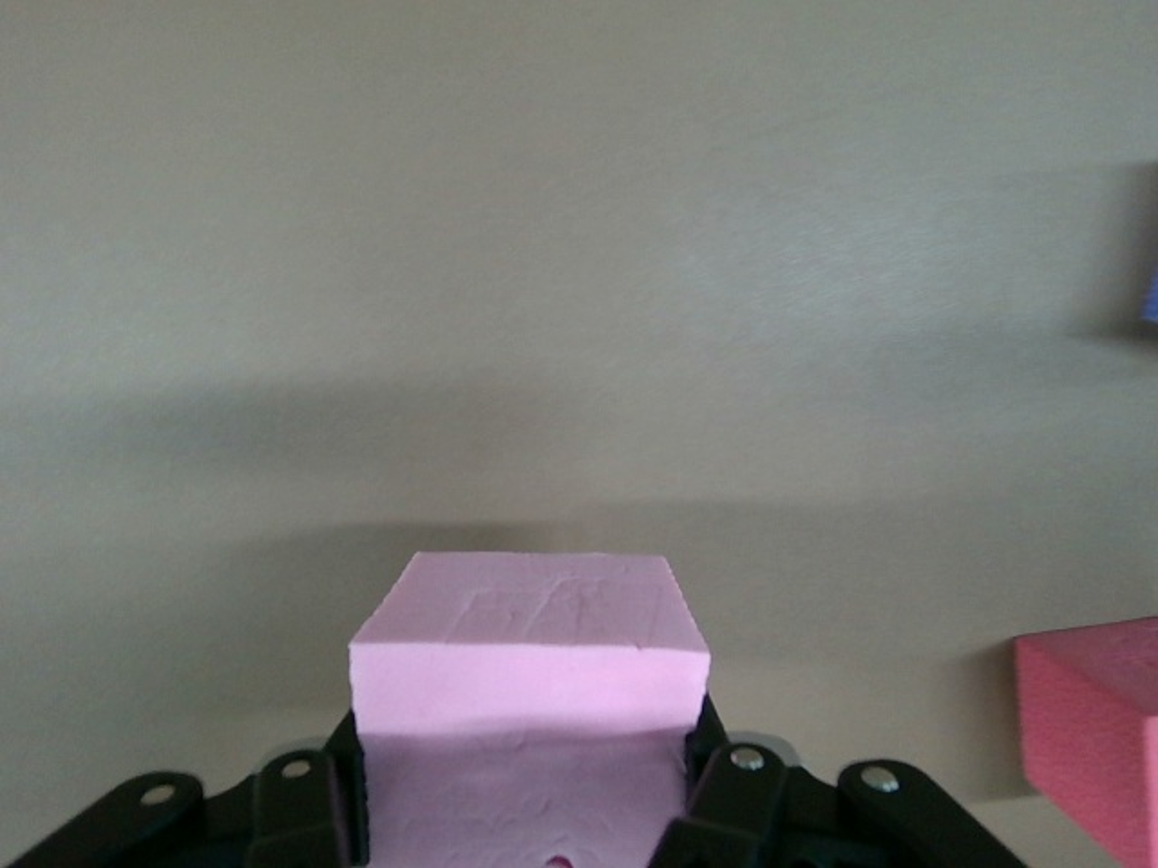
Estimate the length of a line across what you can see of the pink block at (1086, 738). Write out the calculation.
Actual size ≈ 7.0 cm
Edge pixels: (1086, 628), (1086, 830)
Apparent size = 830 - 628 = 202 px
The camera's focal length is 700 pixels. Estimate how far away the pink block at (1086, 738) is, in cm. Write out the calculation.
Distance = focal length × actual size / apparent size = 700 × 7.0 / 202 = 24.3 cm
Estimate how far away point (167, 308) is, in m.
0.239
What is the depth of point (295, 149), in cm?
23.5
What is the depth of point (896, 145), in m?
0.243
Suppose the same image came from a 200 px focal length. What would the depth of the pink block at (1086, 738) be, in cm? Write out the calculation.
Distance = focal length × actual size / apparent size = 200 × 7.0 / 202 = 6.9 cm
